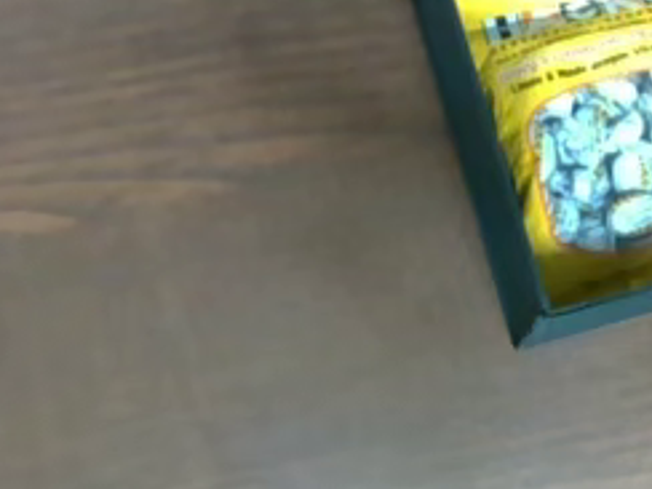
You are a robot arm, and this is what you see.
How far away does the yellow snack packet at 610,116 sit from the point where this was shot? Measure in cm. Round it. ~37 centimetres
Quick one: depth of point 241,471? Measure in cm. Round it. ~39 centimetres
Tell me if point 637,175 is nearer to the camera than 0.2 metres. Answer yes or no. no
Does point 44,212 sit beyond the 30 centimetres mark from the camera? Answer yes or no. yes
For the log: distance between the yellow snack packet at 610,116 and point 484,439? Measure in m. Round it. ~0.15 metres
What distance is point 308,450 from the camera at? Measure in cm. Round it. ~38 centimetres
